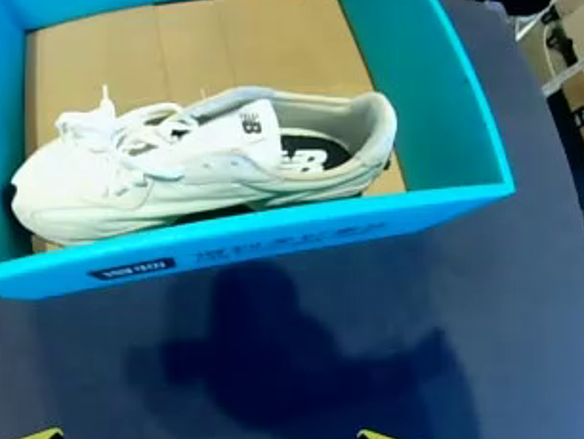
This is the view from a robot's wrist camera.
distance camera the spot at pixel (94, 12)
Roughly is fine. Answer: Maybe 36 cm.
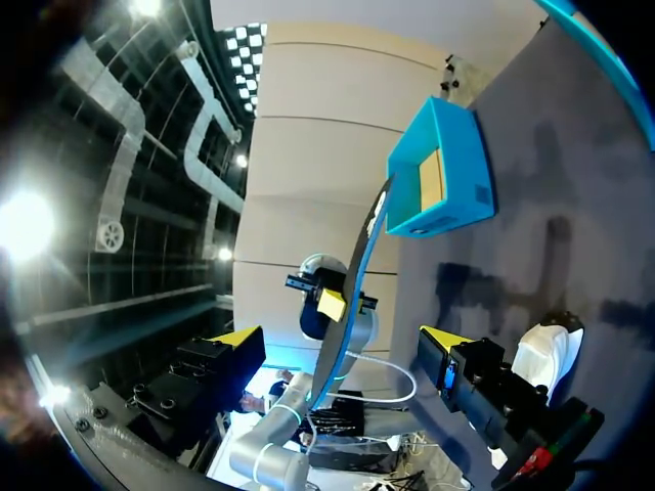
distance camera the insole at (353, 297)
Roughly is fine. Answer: Maybe 18 cm.
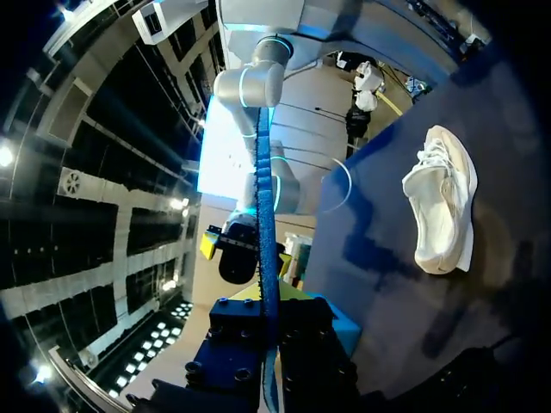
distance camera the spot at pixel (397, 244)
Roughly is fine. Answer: Maybe 38 cm.
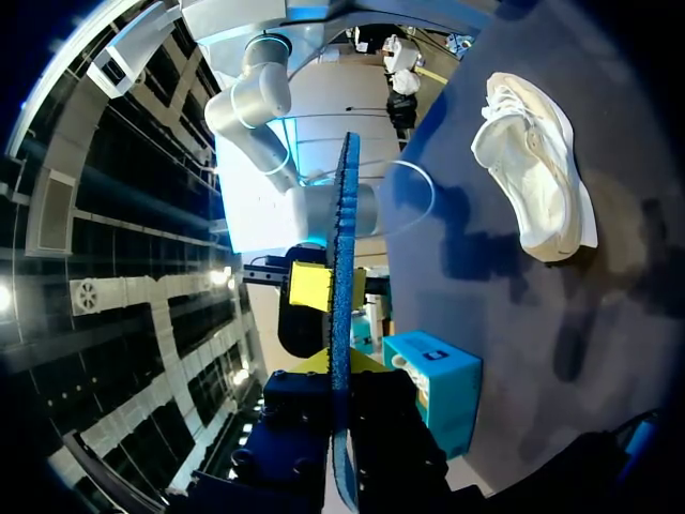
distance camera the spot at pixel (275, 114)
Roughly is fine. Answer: Maybe 37 cm.
